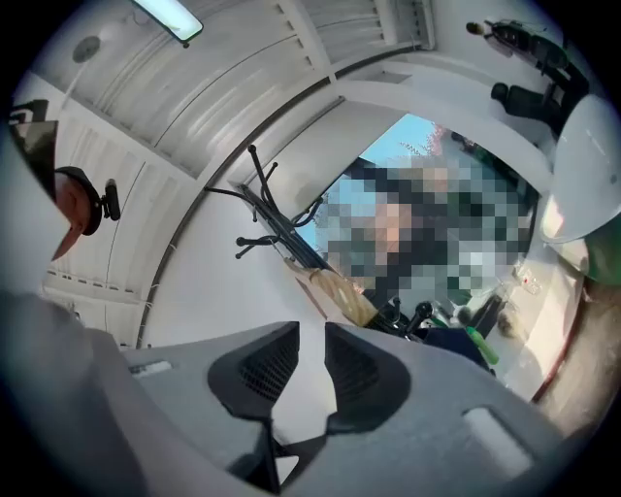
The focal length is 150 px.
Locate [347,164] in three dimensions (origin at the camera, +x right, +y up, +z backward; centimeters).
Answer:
(25.1, 59.6, -91.9)

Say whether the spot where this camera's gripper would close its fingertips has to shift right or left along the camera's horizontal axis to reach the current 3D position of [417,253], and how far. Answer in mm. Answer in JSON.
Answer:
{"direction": "right", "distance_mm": 599}

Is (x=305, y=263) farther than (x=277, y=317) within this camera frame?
No

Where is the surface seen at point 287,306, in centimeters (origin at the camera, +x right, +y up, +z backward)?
(-10.3, -24.2, -60.5)

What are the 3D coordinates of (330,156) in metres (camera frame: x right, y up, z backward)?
(0.141, 0.707, -0.995)

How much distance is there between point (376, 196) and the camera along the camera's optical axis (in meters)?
0.91

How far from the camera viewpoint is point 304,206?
0.96 m

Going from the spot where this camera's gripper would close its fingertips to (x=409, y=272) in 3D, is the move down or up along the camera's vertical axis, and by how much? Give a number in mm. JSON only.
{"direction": "down", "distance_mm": 69}

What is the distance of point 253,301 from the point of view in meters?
0.68

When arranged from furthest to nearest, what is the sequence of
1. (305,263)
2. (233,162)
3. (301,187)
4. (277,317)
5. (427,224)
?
(233,162) → (301,187) → (427,224) → (277,317) → (305,263)

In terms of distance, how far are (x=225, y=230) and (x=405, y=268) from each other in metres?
1.17

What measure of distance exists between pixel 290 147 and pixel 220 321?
152.6 cm

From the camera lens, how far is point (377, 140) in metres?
0.93

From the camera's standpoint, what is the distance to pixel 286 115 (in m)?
1.13

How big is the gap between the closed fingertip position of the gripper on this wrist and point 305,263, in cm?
23.2

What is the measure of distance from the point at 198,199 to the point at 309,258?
5.087ft

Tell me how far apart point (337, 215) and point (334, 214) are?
0.074 feet

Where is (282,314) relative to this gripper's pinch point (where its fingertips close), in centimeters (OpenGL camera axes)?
(-11.8, -22.4, -49.5)

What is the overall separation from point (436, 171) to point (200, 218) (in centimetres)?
195.7

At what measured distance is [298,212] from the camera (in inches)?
37.98

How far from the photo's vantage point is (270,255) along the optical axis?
28.14 inches

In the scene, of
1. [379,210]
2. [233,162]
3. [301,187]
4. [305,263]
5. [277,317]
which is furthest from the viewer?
[233,162]

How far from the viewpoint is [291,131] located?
3.989 feet

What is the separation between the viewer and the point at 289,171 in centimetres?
111.6

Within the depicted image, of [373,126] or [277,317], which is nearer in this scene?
[277,317]

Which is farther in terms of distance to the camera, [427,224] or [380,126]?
[380,126]

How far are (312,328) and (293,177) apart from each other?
1.05 meters
